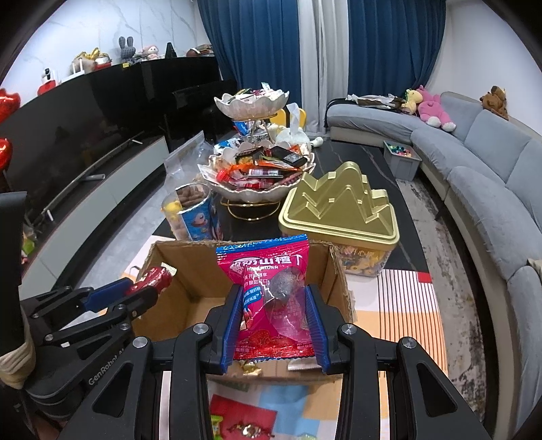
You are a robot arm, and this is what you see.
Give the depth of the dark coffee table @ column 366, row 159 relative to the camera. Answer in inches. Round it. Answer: approximately 30 inches
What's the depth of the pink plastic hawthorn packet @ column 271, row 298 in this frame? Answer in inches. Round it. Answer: approximately 4 inches
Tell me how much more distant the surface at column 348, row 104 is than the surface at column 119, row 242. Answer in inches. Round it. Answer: approximately 20 inches
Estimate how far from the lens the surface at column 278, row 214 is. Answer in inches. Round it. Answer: approximately 20 inches
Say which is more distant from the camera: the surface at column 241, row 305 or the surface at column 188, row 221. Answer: the surface at column 188, row 221
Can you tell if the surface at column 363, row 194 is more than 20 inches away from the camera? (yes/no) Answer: no
